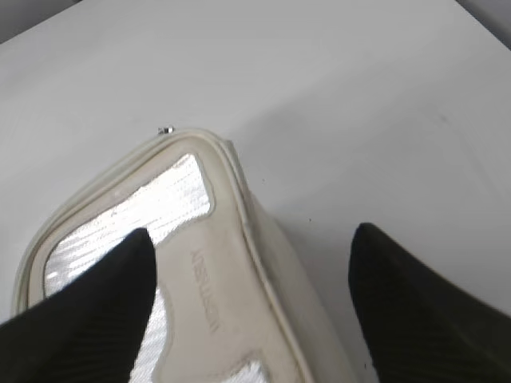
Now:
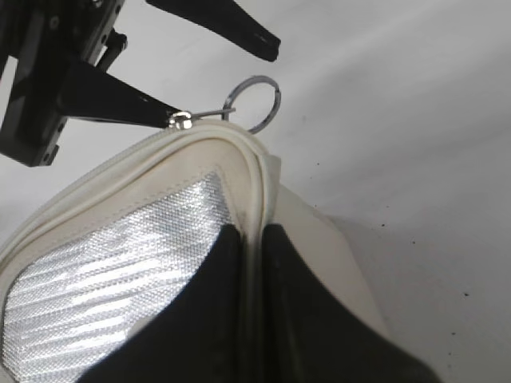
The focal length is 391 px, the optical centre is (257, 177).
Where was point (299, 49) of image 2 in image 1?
[240, 99]
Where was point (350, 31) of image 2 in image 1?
[276, 87]
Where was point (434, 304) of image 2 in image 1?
[336, 260]
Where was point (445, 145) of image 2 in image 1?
[339, 160]
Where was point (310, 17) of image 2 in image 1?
[247, 77]
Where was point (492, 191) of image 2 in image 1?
[368, 187]
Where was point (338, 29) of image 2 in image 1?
[268, 86]
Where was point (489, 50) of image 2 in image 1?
[364, 101]
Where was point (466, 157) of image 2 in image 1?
[352, 167]
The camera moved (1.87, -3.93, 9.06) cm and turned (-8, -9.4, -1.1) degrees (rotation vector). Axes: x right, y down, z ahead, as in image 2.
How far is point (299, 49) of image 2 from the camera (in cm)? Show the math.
Same point in image 1: (240, 99)
Lens distortion: small
Corrected for the turn = (240, 99) rotated by (8, 9.4, 1.1) degrees = (307, 40)
Parallax in y = 40 - 49 = -9 px, too small to triangulate
Estimated depth ≈ 29.6 cm
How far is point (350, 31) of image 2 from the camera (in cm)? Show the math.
Same point in image 1: (276, 87)
Lens distortion: small
Corrected for the turn = (276, 87) rotated by (8, 9.4, 1.1) degrees = (346, 25)
Parallax in y = 25 - 31 = -6 px, too small to triangulate
Estimated depth ≈ 28.0 cm
